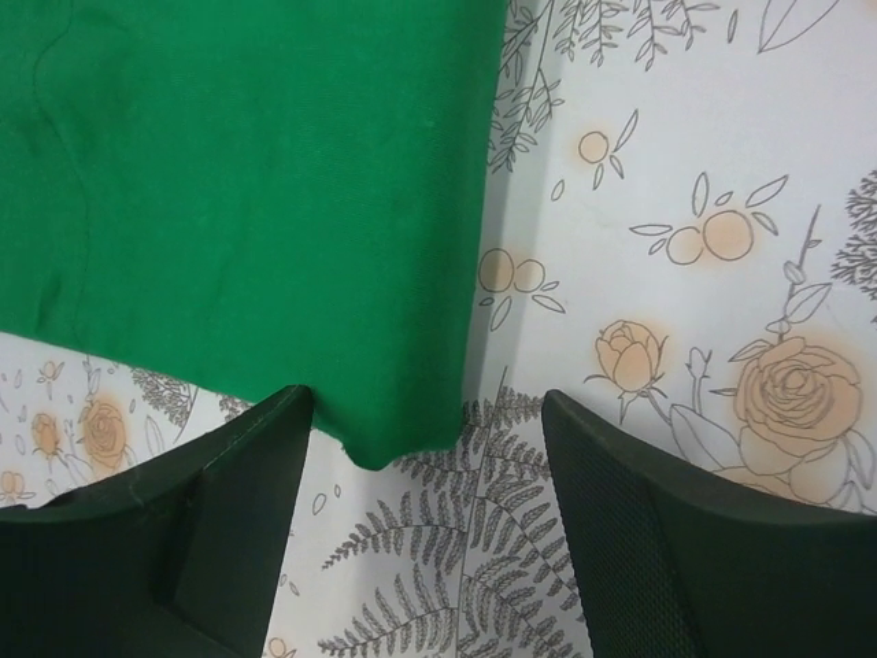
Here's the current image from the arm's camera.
<question>In the direction the gripper is pointing, how far off is the green fabric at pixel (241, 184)? Use m. A rough figure will do. Digits only.</question>
<answer>0.06</answer>
<question>The green fabric, relative to the gripper: left side or right side?</question>
<answer>left</answer>
